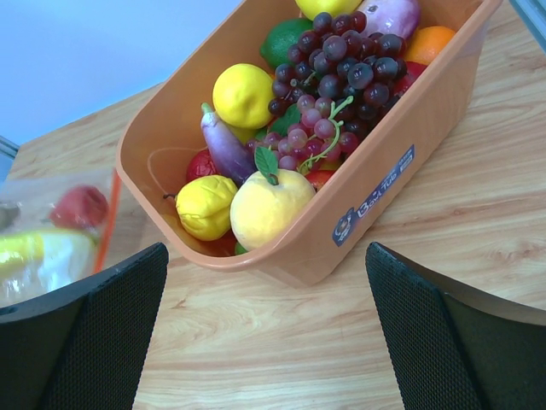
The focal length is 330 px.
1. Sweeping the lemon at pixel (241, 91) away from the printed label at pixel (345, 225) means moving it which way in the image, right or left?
Left
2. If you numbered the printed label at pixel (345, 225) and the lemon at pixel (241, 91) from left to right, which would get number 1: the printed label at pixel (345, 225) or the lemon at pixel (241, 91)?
The lemon
